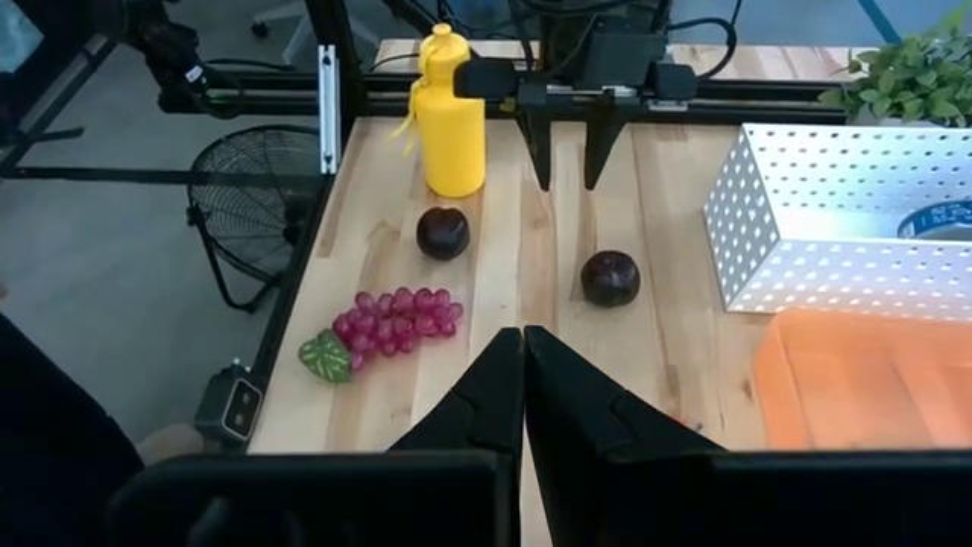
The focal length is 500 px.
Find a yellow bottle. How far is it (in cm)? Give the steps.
Pixel: (453, 113)
Edge pixels: (412, 112), (483, 109)
Size in the image = √((483 − 412)² + (112 − 109)²) = 71 px
Actual size ≈ 7.4 cm
Distance from the camera = focal length × actual size ÷ size in the image = 500 × 7.4 ÷ 71 = 52.1 cm
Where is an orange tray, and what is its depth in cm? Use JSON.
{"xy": [866, 379], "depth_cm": 45.3}
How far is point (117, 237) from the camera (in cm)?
167.3
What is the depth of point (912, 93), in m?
0.517
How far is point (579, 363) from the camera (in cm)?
8.6
